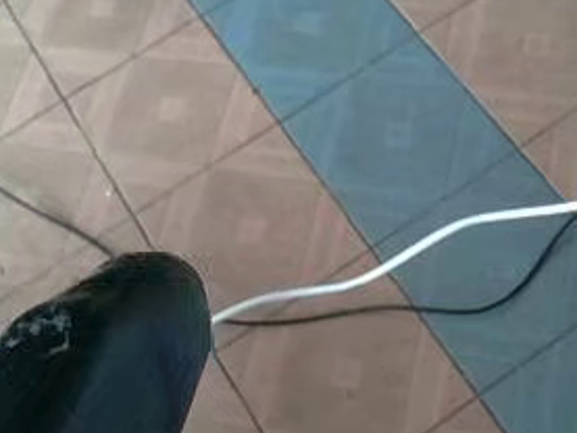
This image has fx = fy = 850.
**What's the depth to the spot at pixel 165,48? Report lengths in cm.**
108.5

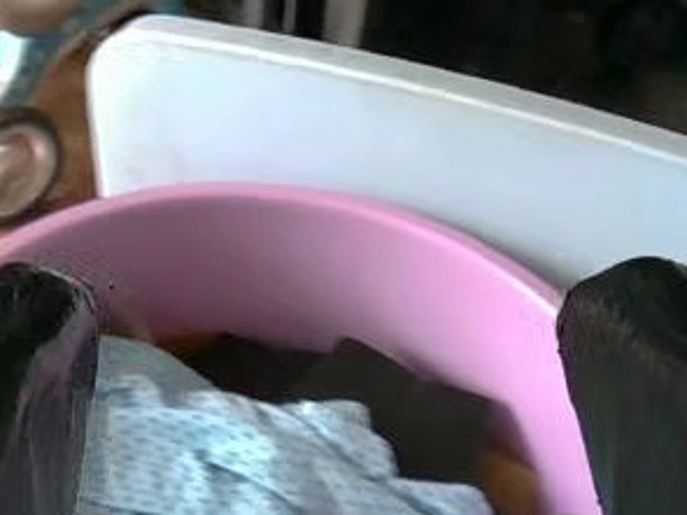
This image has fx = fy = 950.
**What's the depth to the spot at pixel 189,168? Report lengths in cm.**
51.8

